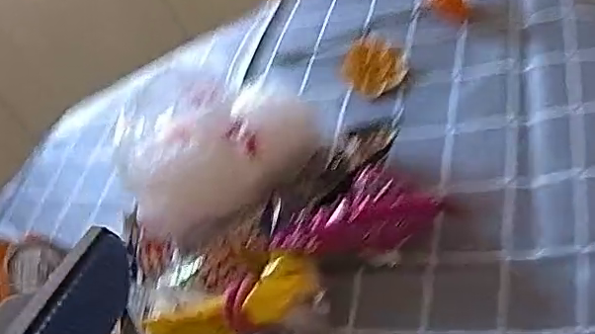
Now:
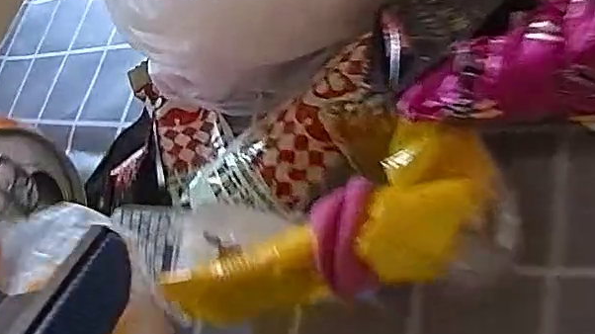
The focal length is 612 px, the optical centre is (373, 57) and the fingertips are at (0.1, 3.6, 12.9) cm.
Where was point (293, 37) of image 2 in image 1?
[223, 203]
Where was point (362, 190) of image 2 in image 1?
[250, 280]
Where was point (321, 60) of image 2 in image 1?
[238, 217]
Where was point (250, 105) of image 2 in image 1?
[197, 240]
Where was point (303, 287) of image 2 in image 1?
[218, 330]
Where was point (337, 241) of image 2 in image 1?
[234, 303]
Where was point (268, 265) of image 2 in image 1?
[199, 314]
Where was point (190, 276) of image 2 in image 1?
[158, 318]
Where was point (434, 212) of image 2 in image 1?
[282, 290]
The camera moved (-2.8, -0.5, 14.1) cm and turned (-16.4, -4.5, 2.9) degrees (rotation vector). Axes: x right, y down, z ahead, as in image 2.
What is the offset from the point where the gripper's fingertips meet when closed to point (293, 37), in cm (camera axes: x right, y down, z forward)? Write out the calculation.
Match in image 1: (223, 203)
Lens distortion: too large to triangulate
Depth ≈ 17.9 cm
Right of the camera = (x - centre x) · depth / focal length = (293 - 373) · 17.9 / 612 = -2.3 cm
Down from the camera = (y - centre y) · depth / focal length = (37 - 57) · 17.9 / 612 = -0.6 cm
From the fingertips = (right, down, depth) - fingertips = (-2.3, -0.6, 17.9) - (0.1, 3.6, 12.9) = (-2.4, -4.2, 5.0) cm
Would the fingertips close on that exact spot? no
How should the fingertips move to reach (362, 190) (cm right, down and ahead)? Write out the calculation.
Match in image 1: (250, 280)
Lens distortion: too large to triangulate
Depth ≈ 13.0 cm
Right of the camera = (x - centre x) · depth / focal length = (362 - 373) · 13.0 / 612 = -0.2 cm
Down from the camera = (y - centre y) · depth / focal length = (190 - 57) · 13.0 / 612 = 2.8 cm
From the fingertips = (right, down, depth) - fingertips = (-0.2, 2.8, 13.0) - (0.1, 3.6, 12.9) = (-0.3, -0.8, 0.1) cm
Would the fingertips close on that exact spot? yes
